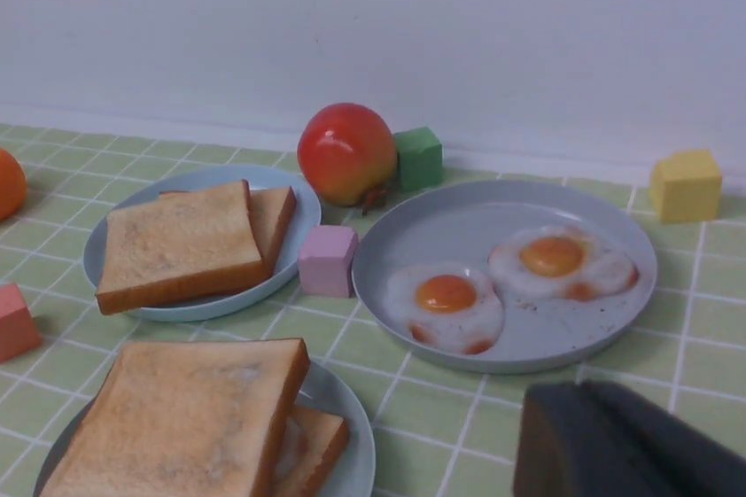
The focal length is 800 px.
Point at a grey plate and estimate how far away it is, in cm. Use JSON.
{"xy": [446, 227], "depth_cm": 58.4}
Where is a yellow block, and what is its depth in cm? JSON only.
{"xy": [687, 174], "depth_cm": 52.9}
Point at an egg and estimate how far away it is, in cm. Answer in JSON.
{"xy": [442, 304], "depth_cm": 51.1}
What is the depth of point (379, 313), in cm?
51.7
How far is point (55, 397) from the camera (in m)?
0.524
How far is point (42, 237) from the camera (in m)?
0.685
